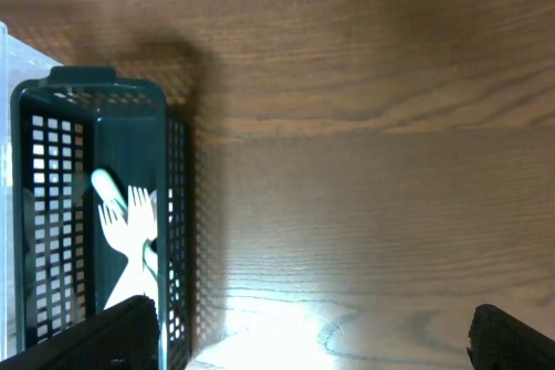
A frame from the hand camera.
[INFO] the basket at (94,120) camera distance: 36 cm.
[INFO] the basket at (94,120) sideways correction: Left: 22 cm.
